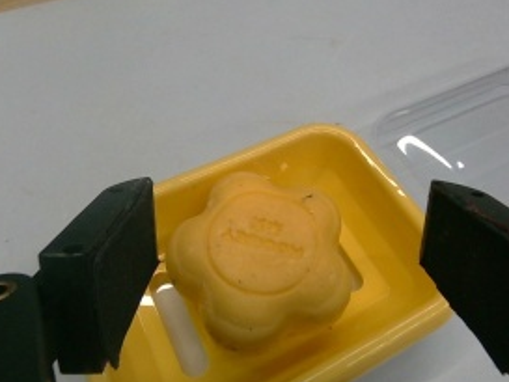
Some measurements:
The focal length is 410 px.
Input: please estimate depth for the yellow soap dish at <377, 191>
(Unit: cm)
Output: It's roughly 16.5 cm from the lens.
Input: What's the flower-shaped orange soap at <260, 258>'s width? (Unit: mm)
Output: That'd be about 60 mm.
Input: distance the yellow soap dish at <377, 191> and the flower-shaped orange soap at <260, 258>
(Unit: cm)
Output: That's roughly 6.3 cm.
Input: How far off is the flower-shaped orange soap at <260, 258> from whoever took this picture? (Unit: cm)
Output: I'd estimate 13.1 cm.
